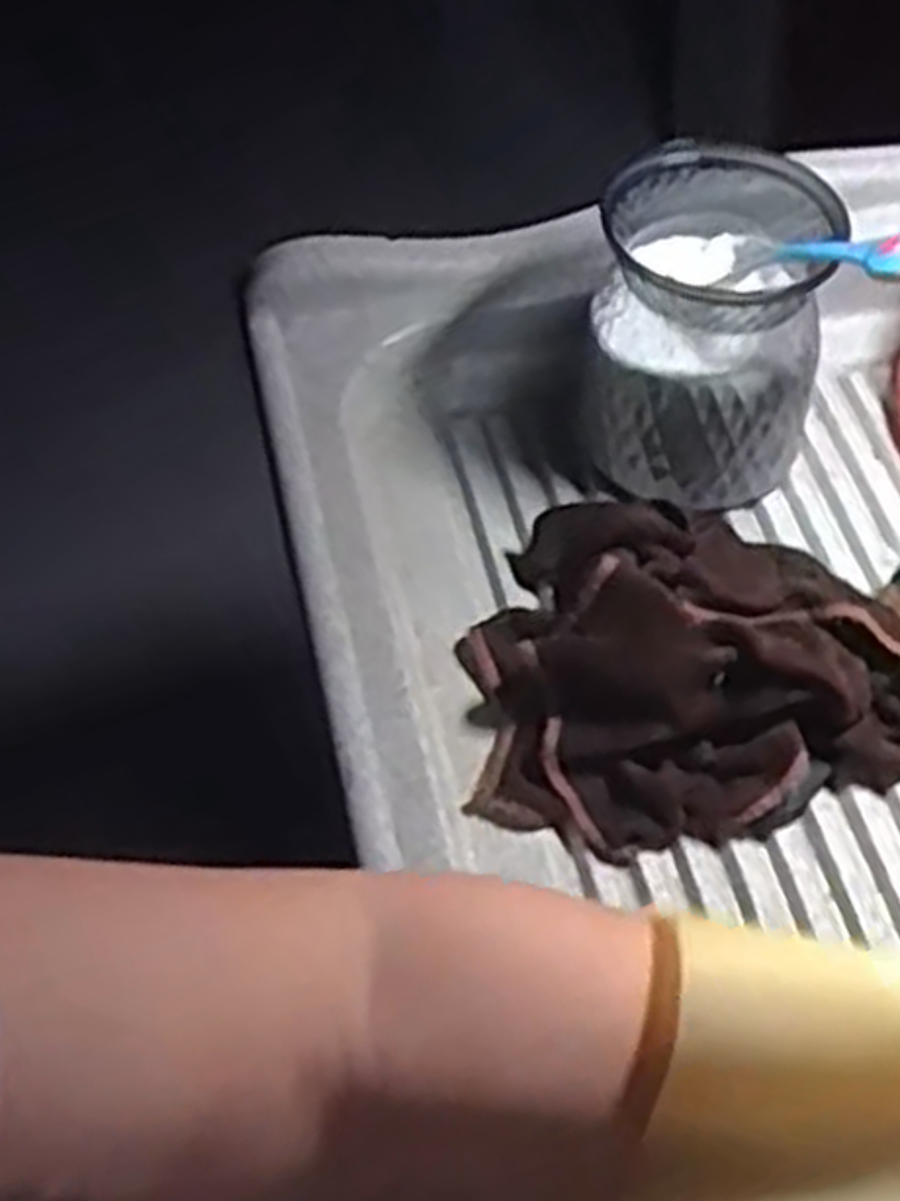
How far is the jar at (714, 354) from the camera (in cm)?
62.3
